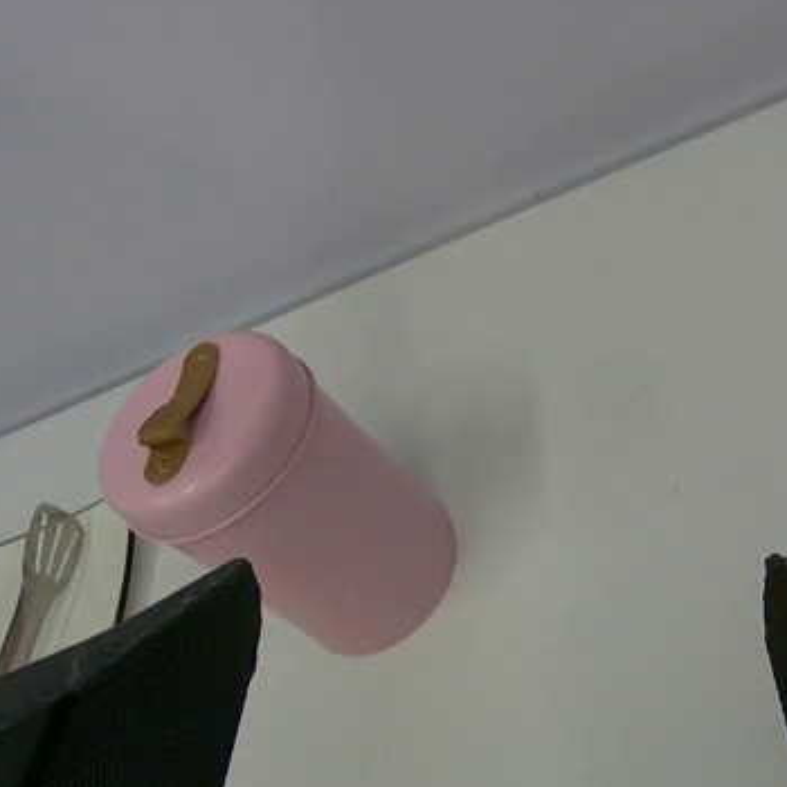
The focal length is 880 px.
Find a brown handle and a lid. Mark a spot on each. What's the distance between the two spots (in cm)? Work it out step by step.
Brown handle: pixel (165, 432), depth ~ 37.7 cm
Lid: pixel (223, 439), depth ~ 37.3 cm
Gap in the image plane ~ 2.7 cm
Depth gap = 37.7 - 37.3 = 0.4 cm
Total distance = sqrt(gap in the image plane**2 + depth gap**2) = sqrt(2.7**2 + 0.4**2) = 2.7 cm
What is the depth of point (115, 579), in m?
0.598
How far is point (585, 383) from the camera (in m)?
0.526
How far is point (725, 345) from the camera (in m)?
0.497
